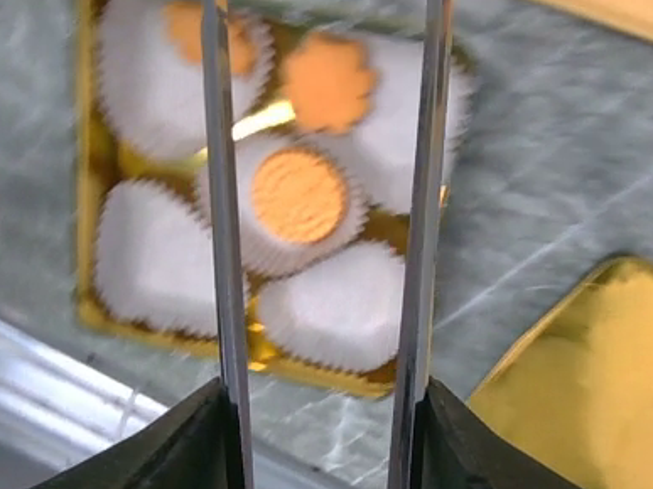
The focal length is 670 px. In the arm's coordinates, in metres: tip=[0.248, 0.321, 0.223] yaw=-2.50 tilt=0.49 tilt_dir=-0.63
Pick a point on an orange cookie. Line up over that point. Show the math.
Orange cookie: at (329, 80)
Going straight down, the gripper lands at: (400, 198)
Offset right in the image ≈ -0.034 m
Offset up in the image ≈ 0.053 m
Image right, in the arm's axes = (cos(yaw), sin(yaw)) = (cos(-2.50), sin(-2.50)) = (-0.801, -0.598)
Image up, in the arm's axes = (-sin(yaw), cos(yaw)) = (0.598, -0.801)
Move = offset right * image right + offset up * image up = -0.034 * (-0.801, -0.598) + 0.053 * (0.598, -0.801) = (0.059, -0.022) m
New position = tip + move = (0.248, 0.321) + (0.059, -0.022) = (0.307, 0.299) m
Distance to move = sqrt(0.059^2 + (-0.022)^2) = 0.063 m
Lined up to begin with (within 0.02 m)? 0.063 >= 0.02, so no
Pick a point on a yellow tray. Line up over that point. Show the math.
Yellow tray: at (636, 390)
Going straight down, the gripper lands at: (400, 198)
Offset right in the image ≈ 0.132 m
Offset up in the image ≈ -0.111 m
Image right, in the arm's axes = (cos(yaw), sin(yaw)) = (cos(-2.50), sin(-2.50)) = (-0.801, -0.598)
Image up, in the arm's axes = (-sin(yaw), cos(yaw)) = (0.598, -0.801)
Move = offset right * image right + offset up * image up = 0.132 * (-0.801, -0.598) + (-0.111) * (0.598, -0.801) = (-0.172, 0.010) m
New position = tip + move = (0.248, 0.321) + (-0.172, 0.010) = (0.076, 0.331) m
Distance to move = sqrt((-0.172)^2 + 0.010^2) = 0.172 m
Lined up to begin with (within 0.02 m)? 0.172 >= 0.02, so no
